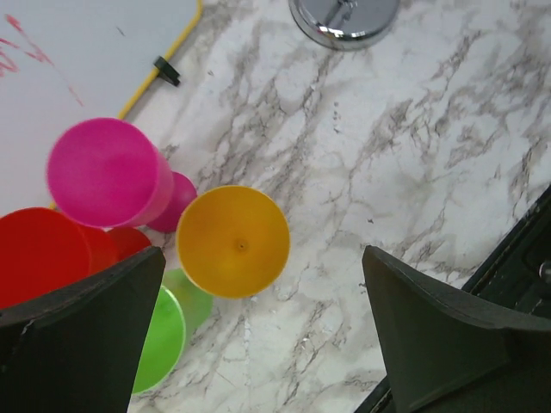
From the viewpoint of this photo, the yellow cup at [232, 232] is 0.33 m away.
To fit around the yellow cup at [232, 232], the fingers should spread 0.08 m.
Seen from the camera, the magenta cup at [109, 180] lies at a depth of 0.31 m.
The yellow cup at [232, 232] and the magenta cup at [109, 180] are 0.12 m apart.
